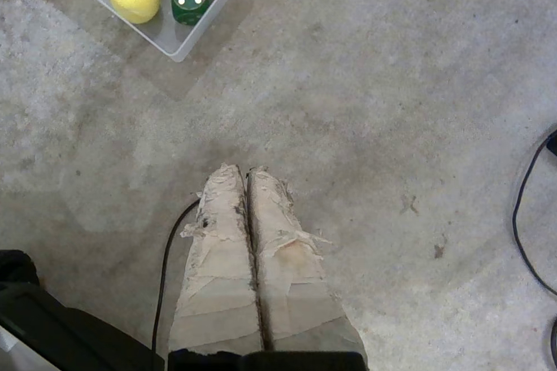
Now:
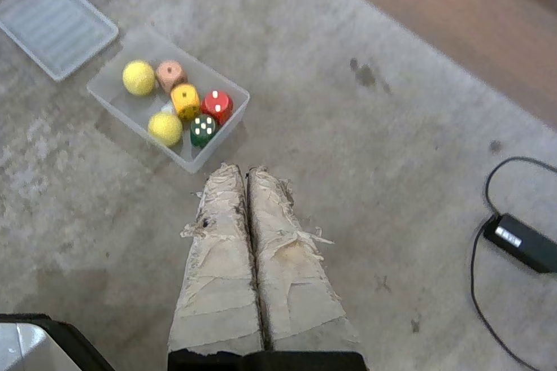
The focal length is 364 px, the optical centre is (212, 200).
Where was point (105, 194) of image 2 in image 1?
[65, 93]
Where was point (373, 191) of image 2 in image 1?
[417, 87]
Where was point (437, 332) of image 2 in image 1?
[462, 258]
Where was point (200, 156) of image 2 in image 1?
[188, 40]
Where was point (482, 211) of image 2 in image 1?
[555, 114]
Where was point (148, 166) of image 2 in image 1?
[117, 52]
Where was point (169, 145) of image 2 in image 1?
[144, 23]
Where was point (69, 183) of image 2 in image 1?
[16, 78]
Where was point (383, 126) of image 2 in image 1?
out of view
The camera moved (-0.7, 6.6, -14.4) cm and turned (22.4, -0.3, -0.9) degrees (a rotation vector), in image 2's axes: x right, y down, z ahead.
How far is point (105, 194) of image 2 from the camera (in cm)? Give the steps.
In image 1: (65, 93)
Lens distortion: small
Without the rotation = (65, 93) rotated by (-22.4, 0.3, 0.9) degrees = (73, 236)
Parallax in y = 236 - 194 = 42 px
Pixels from centre = 236 - 200 = 36 px
Depth = (focal length * move down - pixels from centre * move ahead) / parallax = (364 * 6.6 - 36 * (-14.4)) / 42 = (2402.4 - (-518.4)) / 42 = 2920.8 / 42 = 69.5 cm
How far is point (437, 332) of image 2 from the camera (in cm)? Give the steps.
In image 1: (462, 258)
Lens distortion: small
Without the rotation = (462, 258) rotated by (-22.4, 0.3, 0.9) degrees = (503, 428)
Parallax in y = 428 - 332 = 96 px
Pixels from centre = 428 - 200 = 228 px
Depth = (focal length * move down - pixels from centre * move ahead) / parallax = (364 * 6.6 - 228 * (-14.4)) / 96 = (2402.4 - (-3283.2)) / 96 = 5685.6 / 96 = 59.2 cm
